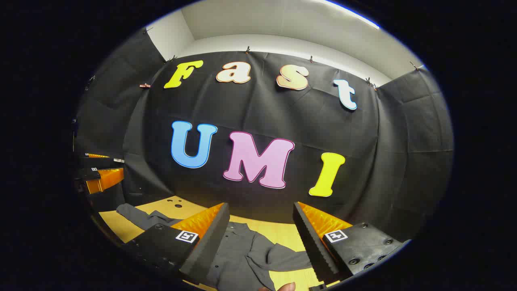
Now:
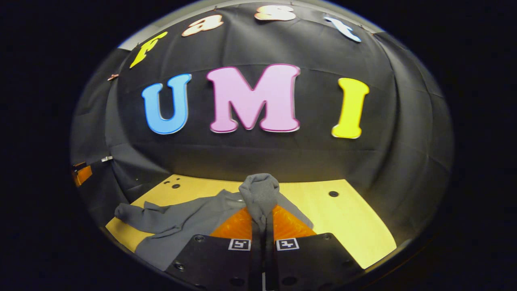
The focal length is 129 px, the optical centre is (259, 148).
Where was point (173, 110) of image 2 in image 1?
[197, 151]
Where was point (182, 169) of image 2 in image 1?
[185, 194]
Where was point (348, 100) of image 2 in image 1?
[326, 169]
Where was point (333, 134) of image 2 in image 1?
[309, 193]
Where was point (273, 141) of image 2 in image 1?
[265, 192]
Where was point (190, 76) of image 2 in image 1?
[216, 129]
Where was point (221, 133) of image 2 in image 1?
[230, 180]
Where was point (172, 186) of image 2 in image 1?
[174, 205]
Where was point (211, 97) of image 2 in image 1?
[229, 152]
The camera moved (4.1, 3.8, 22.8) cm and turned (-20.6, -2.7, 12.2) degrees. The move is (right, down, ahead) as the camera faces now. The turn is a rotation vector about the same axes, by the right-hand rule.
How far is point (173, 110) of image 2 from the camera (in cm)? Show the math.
Same point in image 1: (197, 151)
Lens distortion: too large to triangulate
Estimated depth ≈ 48.1 cm
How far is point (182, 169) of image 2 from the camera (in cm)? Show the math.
Same point in image 1: (185, 194)
Lens distortion: too large to triangulate
Estimated depth ≈ 66.3 cm
